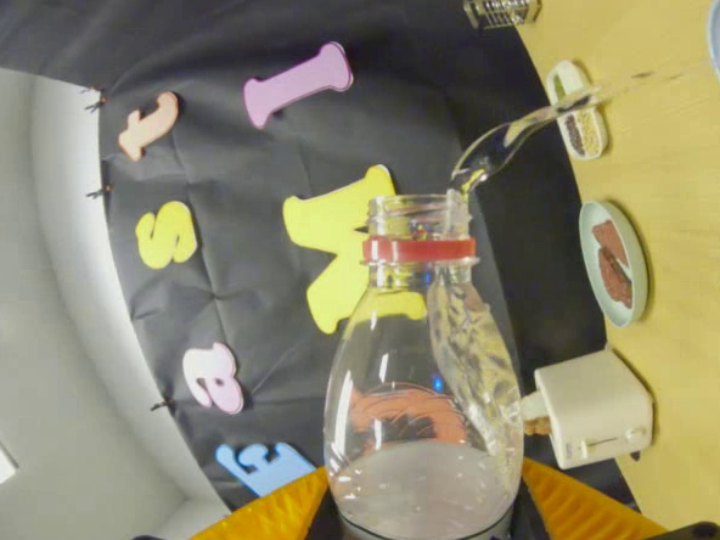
**Question:** What's the distance from my viewpoint to the point at 169,232?
**Answer:** Approx. 43.1 in.

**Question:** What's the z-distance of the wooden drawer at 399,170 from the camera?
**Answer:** Not visible.

**Question:** Tell me the distance from the viewpoint to the white box.
**Answer:** Approx. 18.1 in.

**Question:** Work out which of the point at 461,11 and the point at 125,412 is closer to the camera.
**Answer:** The point at 461,11.

